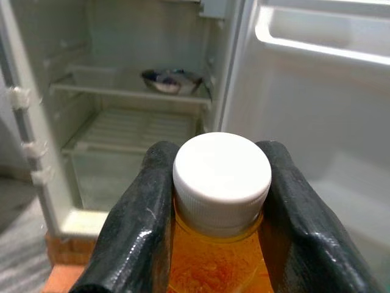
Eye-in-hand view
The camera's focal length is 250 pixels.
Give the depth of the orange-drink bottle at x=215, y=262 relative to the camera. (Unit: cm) 8.3 cm
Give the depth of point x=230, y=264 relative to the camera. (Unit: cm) 8.3 cm
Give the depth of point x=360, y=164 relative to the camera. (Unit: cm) 34.2 cm
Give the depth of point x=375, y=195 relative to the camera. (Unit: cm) 34.2 cm
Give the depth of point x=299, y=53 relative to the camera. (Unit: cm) 28.9 cm
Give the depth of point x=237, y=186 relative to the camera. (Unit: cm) 6.4 cm
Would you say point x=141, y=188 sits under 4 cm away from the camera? no
